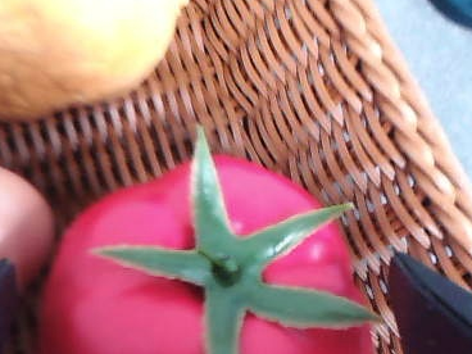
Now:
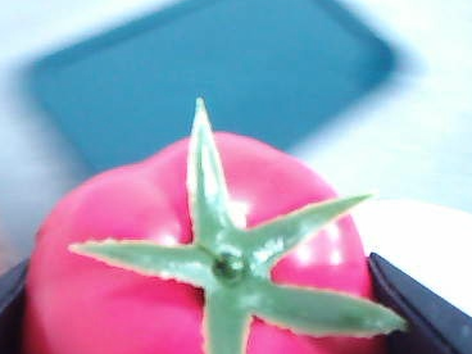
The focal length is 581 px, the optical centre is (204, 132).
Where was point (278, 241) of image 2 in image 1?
moved
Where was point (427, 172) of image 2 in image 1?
out of view
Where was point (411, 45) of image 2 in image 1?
out of view
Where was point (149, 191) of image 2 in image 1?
moved
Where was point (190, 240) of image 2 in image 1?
moved
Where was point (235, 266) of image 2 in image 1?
moved
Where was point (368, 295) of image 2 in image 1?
on the gripper
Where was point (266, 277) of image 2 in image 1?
moved
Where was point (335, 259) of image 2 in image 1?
moved
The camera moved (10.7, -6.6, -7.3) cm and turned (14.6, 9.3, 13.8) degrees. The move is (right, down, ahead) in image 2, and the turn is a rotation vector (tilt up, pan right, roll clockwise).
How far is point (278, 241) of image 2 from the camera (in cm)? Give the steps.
In image 1: it moved, so can't triangulate
Depth by eye ≈ 10.7 cm
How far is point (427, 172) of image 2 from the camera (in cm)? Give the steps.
In image 1: out of view, so can't triangulate
Depth by eye ≈ 40.5 cm
